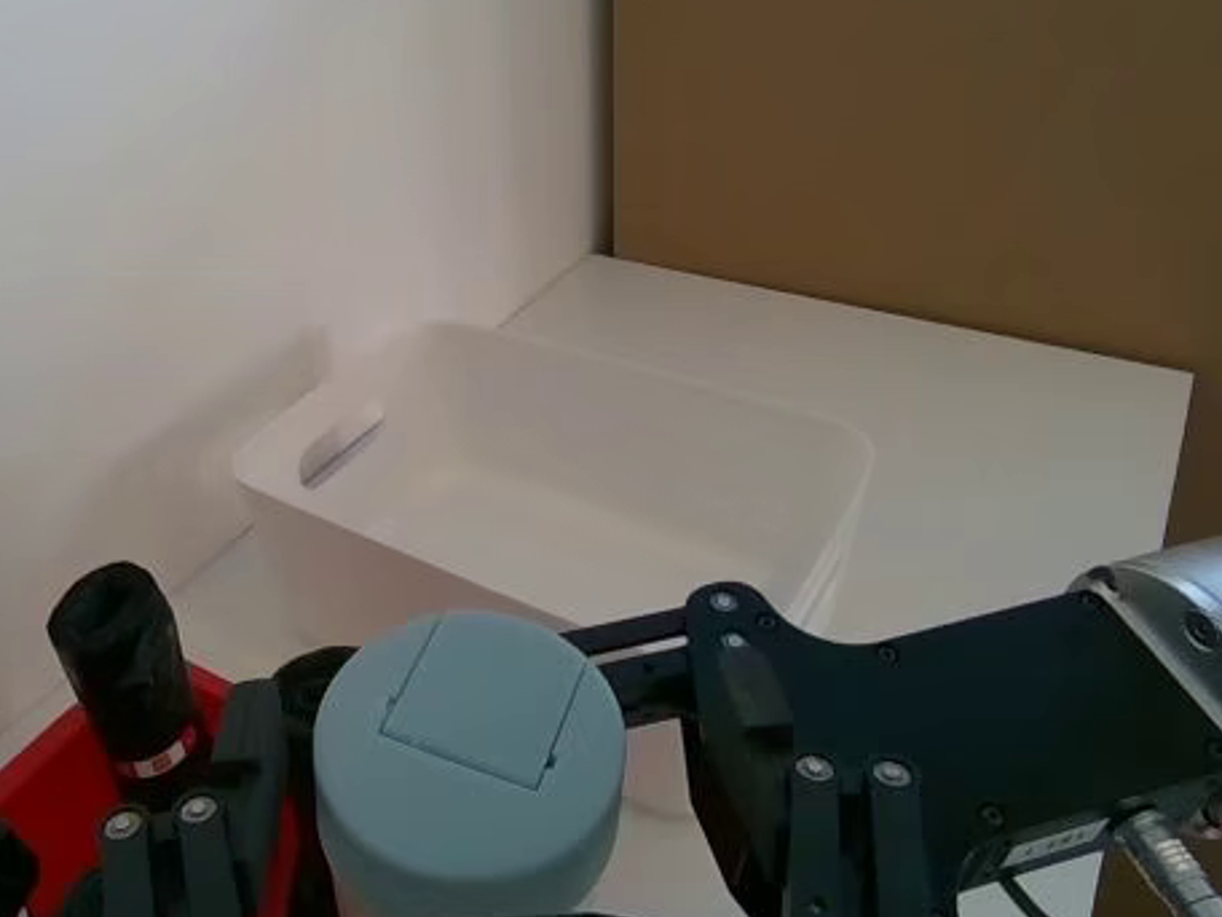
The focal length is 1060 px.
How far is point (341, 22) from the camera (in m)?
0.664
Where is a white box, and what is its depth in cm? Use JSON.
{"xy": [478, 467], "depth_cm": 71.1}
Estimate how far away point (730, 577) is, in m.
0.615
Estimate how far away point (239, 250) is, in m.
0.636
